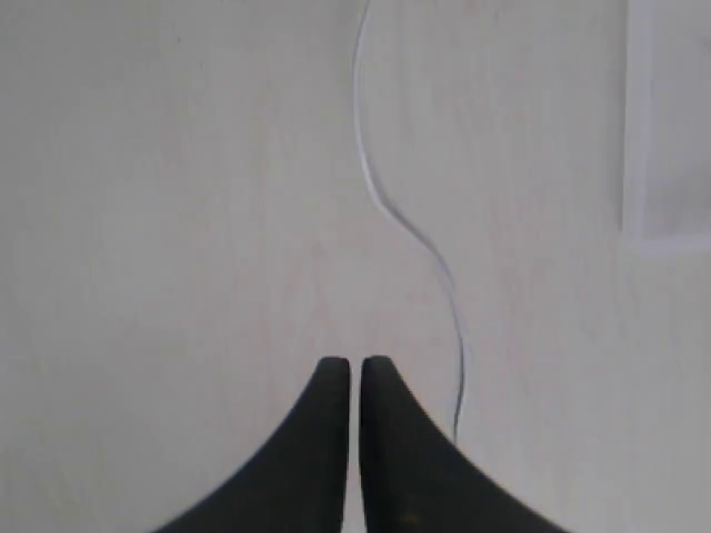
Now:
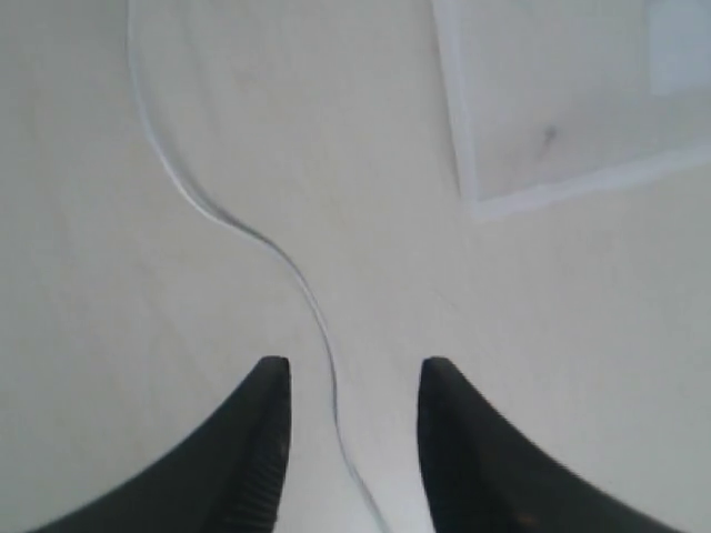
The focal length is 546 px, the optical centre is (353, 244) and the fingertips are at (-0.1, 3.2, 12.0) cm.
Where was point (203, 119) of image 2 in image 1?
[395, 124]
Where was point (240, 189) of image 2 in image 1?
[412, 190]
